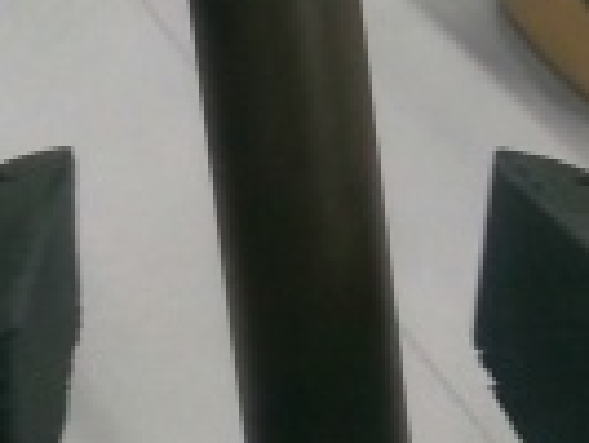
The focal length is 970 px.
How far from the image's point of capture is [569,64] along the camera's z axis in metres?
0.280

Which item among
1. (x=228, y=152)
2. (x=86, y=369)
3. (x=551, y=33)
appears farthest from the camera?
(x=551, y=33)

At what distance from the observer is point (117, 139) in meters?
0.246

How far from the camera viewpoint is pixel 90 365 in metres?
0.210

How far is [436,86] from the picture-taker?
0.280 m

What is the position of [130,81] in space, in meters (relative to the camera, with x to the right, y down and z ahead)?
(-0.045, -0.038, 0.258)

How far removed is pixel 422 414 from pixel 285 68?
0.148 metres

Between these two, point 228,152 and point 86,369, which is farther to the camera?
point 86,369

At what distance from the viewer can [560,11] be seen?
274mm

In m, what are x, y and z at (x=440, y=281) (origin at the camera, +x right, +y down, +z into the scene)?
(0.035, 0.014, 0.243)

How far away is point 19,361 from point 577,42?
0.230 m

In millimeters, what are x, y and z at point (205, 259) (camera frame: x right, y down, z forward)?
(-22, 9, 231)

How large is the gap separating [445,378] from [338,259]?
14.6 centimetres

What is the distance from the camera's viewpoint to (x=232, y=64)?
0.290 feet

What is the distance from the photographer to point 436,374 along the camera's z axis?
0.748ft

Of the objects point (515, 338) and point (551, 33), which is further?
point (551, 33)

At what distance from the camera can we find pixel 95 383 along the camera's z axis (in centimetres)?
20.8

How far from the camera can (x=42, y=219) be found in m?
0.089

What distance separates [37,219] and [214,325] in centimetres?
13.5

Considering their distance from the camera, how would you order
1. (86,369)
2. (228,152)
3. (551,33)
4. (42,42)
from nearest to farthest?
(228,152), (86,369), (42,42), (551,33)

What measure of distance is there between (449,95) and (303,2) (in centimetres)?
19.7
